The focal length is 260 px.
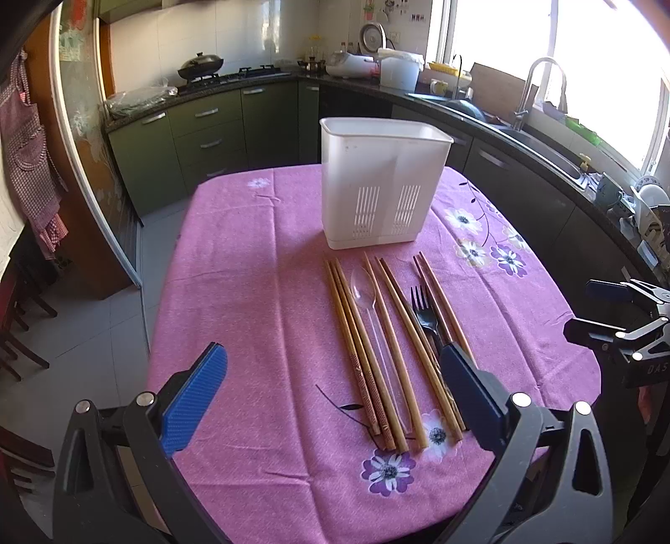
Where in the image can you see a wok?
(201, 69)

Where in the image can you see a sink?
(545, 142)

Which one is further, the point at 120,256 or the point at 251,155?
the point at 251,155

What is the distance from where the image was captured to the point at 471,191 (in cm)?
47.8

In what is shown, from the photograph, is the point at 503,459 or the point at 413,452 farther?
the point at 413,452

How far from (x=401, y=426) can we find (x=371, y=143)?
0.265 m

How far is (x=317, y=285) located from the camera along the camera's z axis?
0.973 feet

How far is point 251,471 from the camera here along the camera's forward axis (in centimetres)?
16.2

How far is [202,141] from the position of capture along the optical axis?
132.8 cm

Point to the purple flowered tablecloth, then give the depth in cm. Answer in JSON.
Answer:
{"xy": [251, 260], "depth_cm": 31.8}

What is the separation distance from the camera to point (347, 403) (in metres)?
0.211

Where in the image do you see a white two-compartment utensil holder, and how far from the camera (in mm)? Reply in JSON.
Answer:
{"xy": [383, 184], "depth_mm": 266}

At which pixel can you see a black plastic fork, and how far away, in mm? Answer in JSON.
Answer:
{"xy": [423, 310], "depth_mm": 277}

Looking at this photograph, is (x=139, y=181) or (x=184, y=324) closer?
(x=184, y=324)

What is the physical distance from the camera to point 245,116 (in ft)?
4.496

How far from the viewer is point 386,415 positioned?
20.3cm

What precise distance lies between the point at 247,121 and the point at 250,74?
38.8cm

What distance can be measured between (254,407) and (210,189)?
1.309 ft

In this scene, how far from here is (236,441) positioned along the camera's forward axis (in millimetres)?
179

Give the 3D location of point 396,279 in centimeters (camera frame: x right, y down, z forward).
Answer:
(7.8, 0.6, 30.9)

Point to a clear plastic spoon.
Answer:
(364, 293)

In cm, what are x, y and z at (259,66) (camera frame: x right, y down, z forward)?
(-59.2, -167.9, 152.0)

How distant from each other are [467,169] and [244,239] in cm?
78.9
